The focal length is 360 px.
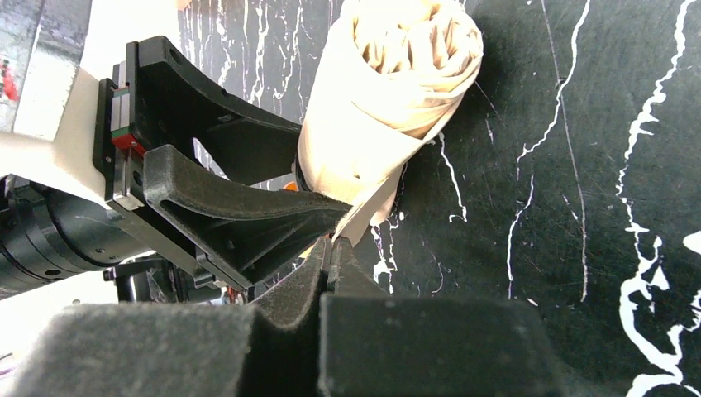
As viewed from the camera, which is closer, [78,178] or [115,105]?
[78,178]

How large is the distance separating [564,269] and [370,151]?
0.086 m

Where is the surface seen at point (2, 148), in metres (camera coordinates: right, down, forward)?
(-0.097, -0.015, 0.099)

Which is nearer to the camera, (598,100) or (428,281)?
(598,100)

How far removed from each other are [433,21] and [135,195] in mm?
124

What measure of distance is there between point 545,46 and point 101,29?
71.0cm

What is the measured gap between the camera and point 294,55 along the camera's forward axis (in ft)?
0.916

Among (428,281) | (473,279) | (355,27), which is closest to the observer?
(355,27)

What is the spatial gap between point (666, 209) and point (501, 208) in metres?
0.054

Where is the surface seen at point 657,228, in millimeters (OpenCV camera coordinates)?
(92, 8, 106)

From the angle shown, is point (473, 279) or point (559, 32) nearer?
point (559, 32)

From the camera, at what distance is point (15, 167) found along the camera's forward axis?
4.10 inches

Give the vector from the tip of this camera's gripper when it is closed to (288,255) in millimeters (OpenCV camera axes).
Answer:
(-28, 13, 55)

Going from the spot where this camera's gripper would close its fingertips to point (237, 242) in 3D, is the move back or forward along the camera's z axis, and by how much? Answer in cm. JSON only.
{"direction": "forward", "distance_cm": 2.8}

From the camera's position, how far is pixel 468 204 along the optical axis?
0.161 m

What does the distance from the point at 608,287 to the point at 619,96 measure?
6.2 cm

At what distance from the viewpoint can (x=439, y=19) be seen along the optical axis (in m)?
0.132

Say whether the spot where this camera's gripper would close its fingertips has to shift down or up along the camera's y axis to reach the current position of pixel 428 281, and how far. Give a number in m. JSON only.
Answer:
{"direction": "down", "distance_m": 0.024}

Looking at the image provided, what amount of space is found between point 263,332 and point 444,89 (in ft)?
0.367

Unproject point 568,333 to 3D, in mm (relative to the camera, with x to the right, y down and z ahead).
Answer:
(80, 49, 131)

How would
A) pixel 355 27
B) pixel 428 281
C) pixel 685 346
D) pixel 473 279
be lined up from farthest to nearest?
1. pixel 428 281
2. pixel 473 279
3. pixel 355 27
4. pixel 685 346

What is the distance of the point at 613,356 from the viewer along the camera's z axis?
0.392ft

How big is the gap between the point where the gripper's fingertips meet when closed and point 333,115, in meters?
0.054

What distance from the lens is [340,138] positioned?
15.6 cm

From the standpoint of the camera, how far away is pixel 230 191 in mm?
148

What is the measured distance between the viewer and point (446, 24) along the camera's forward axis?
131 mm

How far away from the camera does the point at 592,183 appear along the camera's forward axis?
0.119 metres
